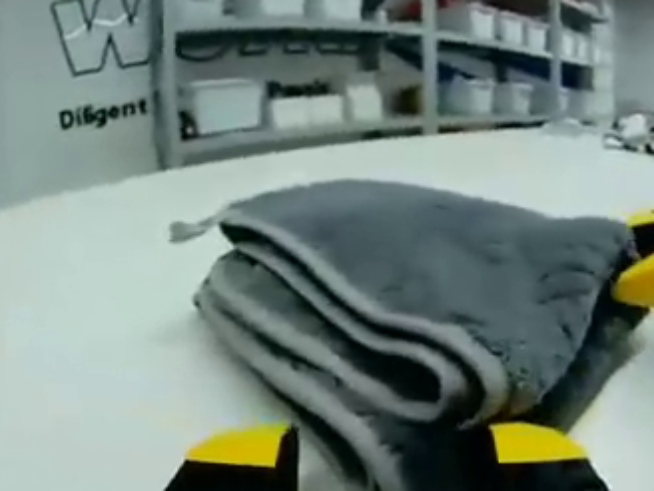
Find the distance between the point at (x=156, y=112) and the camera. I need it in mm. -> 2332 millimeters
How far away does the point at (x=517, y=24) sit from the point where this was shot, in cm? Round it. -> 273 centimeters
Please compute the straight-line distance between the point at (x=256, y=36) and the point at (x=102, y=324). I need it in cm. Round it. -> 254 centimeters
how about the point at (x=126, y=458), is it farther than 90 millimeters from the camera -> yes
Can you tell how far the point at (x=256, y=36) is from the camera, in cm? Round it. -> 237 centimeters
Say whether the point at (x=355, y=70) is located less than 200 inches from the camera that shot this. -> yes
